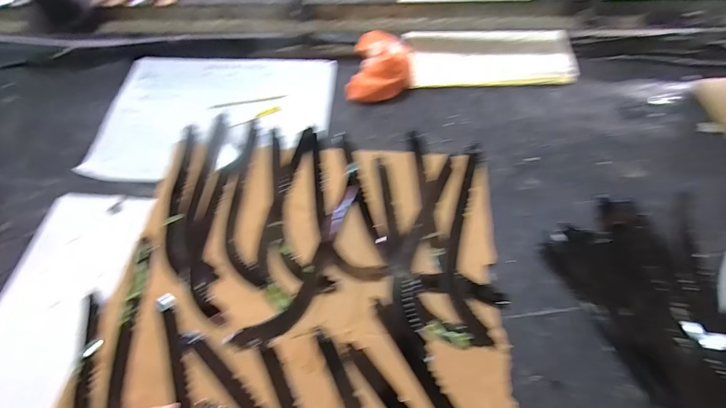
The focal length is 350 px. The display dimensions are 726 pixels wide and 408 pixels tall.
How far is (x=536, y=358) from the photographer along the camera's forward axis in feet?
0.97

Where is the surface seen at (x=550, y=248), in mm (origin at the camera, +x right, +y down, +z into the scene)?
(177, 42, 333)

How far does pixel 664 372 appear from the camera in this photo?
0.28m

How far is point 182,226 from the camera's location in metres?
0.38

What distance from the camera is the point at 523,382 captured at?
29.0cm

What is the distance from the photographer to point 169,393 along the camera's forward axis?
30.0 cm

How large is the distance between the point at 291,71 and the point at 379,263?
32.1 cm

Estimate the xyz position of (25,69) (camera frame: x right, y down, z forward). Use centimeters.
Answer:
(-50.9, -20.3, 53.1)

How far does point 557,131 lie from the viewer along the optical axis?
414mm

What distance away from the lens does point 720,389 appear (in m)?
0.26

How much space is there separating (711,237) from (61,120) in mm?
777

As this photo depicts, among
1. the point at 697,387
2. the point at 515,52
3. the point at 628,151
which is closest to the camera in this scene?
the point at 697,387

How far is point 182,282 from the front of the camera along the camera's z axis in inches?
13.68

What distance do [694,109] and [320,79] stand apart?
46.8cm

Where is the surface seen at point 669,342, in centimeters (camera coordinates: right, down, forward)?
(24.3, 11.0, 27.9)

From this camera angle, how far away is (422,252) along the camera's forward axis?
34.0 centimetres

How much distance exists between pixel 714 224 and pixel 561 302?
0.17 metres

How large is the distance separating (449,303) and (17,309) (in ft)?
1.37

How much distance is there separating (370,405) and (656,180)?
0.36 metres

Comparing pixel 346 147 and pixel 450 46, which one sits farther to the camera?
pixel 450 46

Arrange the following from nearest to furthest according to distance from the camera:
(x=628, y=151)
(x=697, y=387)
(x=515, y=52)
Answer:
(x=697, y=387), (x=628, y=151), (x=515, y=52)

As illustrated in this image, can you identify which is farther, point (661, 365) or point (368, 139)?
point (368, 139)

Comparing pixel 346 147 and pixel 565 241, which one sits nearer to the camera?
pixel 565 241
